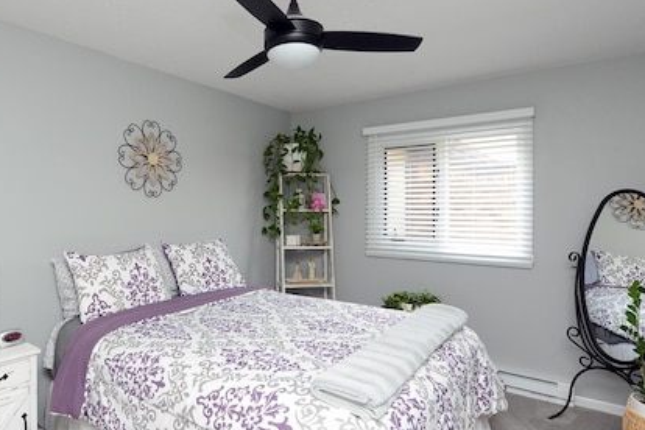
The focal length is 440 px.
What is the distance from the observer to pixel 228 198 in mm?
4017

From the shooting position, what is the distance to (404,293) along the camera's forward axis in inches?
157

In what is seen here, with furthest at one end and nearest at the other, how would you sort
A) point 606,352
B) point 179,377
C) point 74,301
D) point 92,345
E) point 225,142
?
point 225,142 → point 606,352 → point 74,301 → point 92,345 → point 179,377

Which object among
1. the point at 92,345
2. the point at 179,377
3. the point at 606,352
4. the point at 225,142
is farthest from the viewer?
the point at 225,142

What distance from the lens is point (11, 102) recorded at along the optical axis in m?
2.38

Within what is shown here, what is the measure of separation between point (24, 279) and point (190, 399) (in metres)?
1.47

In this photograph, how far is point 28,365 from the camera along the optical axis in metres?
2.10

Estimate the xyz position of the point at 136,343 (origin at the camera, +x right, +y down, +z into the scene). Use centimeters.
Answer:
(-94, 65, 211)

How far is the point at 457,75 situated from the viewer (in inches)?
147

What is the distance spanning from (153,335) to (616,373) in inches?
118

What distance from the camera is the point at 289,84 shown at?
3.82 metres

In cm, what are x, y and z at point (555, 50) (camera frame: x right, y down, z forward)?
(154, -112, 330)

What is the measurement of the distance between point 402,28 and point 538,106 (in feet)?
5.10

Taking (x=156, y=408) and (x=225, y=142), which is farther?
(x=225, y=142)

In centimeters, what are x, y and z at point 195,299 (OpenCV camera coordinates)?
(-87, 58, 291)

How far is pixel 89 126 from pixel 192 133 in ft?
3.13

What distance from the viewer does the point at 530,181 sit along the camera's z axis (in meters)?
3.78

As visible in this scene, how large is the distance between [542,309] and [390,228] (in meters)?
1.36

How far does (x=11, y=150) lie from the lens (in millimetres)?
2379

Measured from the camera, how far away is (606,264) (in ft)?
11.3

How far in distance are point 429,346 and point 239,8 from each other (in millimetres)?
1958

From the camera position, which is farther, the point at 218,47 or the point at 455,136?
the point at 455,136
